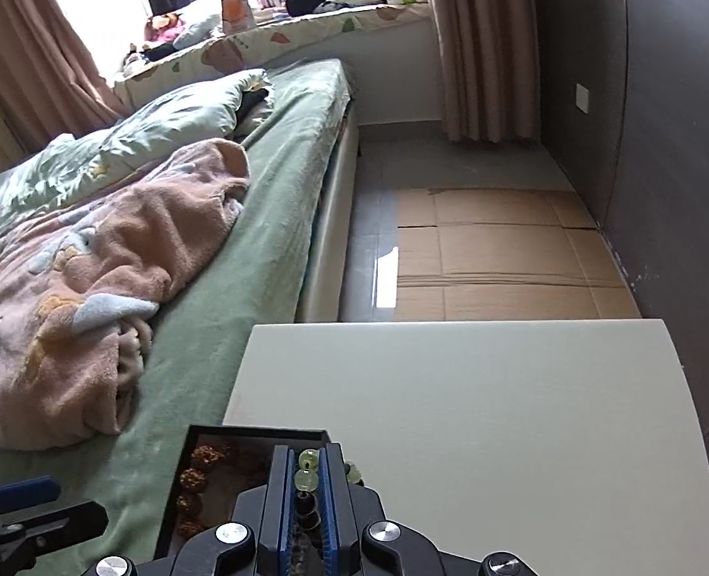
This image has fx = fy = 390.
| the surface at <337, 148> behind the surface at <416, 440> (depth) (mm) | 800 |
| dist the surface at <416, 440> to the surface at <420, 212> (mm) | 1059 |
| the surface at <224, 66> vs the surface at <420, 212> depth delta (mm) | 190 |
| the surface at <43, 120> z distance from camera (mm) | 1445 |
